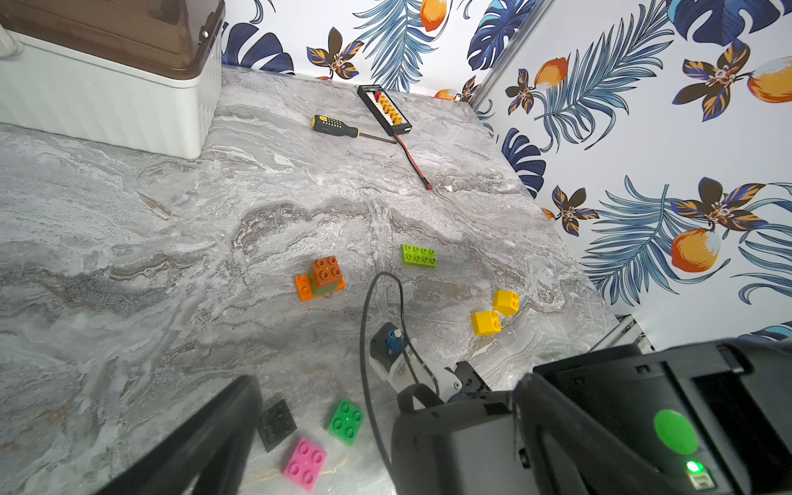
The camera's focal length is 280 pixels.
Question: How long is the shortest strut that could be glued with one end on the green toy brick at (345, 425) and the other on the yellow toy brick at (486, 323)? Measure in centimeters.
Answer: 23 cm

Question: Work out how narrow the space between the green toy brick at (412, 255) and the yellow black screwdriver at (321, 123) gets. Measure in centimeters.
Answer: 21 cm

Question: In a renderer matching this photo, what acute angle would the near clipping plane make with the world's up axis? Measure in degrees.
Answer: 50°

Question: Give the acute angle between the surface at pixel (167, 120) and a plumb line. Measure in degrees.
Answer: 5°

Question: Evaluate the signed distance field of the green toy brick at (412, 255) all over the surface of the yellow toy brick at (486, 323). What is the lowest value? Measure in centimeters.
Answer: 10 cm

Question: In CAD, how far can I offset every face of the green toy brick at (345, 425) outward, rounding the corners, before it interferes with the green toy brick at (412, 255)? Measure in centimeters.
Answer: 22 cm

